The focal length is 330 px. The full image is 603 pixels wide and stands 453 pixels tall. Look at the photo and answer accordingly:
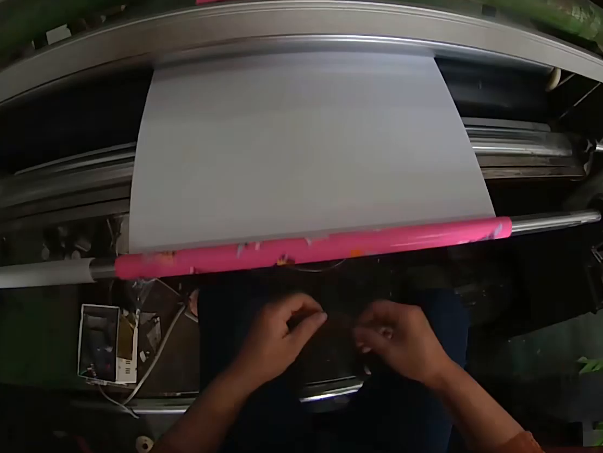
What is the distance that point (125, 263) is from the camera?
1.069 feet

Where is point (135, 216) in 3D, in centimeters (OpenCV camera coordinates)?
(-20.2, -1.3, 36.9)

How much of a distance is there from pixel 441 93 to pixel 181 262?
446 millimetres

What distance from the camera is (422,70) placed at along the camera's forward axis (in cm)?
48.4

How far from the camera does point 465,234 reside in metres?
0.36

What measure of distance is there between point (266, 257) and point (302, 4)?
19.22 inches

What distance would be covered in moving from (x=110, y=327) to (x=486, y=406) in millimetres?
885

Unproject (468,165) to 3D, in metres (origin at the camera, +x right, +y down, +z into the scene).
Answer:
(0.230, -0.086, 0.416)

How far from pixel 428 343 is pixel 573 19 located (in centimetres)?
50.3

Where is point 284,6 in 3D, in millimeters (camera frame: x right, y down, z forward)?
(-39, -405, 520)

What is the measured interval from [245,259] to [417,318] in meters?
0.19

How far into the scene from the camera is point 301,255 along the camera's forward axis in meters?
0.34

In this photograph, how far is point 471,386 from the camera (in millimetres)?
298

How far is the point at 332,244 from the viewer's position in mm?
345

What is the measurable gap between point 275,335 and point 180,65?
42.7 centimetres

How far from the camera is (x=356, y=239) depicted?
0.35 m

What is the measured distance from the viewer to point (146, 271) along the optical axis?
1.072ft

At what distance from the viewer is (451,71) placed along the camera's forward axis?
49.7 centimetres
